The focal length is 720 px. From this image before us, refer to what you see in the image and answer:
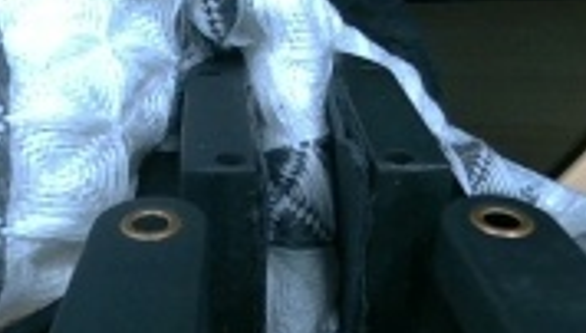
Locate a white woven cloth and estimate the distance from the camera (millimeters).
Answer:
[31,133], 91 millimeters

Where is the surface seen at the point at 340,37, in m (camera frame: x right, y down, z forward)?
(0.007, -0.020, 0.110)

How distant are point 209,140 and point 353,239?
0.070 ft

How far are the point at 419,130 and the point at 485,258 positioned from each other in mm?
23

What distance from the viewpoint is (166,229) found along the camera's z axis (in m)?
0.072

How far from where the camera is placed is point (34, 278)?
9.3cm

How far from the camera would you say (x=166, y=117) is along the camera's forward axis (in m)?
0.101

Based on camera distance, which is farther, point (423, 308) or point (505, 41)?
point (505, 41)

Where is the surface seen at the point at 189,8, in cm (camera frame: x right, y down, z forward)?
(-1.5, -2.3, 10.3)

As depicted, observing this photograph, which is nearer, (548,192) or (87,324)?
(87,324)

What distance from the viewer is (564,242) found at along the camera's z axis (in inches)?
2.95

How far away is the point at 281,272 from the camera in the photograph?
93 millimetres

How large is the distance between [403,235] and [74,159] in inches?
1.72

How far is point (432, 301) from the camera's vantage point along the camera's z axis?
0.083 meters

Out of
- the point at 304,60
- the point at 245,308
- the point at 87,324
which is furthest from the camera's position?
the point at 304,60

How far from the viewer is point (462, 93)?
0.192 meters

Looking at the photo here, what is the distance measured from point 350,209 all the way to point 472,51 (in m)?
0.124

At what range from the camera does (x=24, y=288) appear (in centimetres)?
9.2
